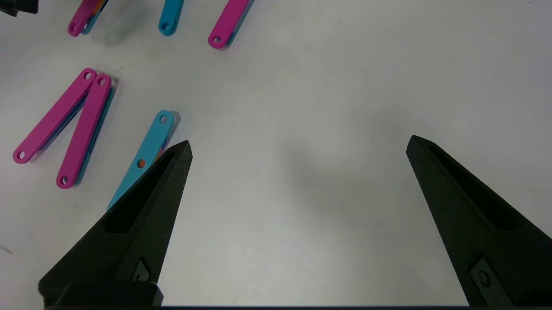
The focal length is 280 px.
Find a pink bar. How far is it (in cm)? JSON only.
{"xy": [67, 175], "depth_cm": 28.9}
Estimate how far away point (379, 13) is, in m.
0.288
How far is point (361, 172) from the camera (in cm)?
26.1
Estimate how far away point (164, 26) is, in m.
0.314
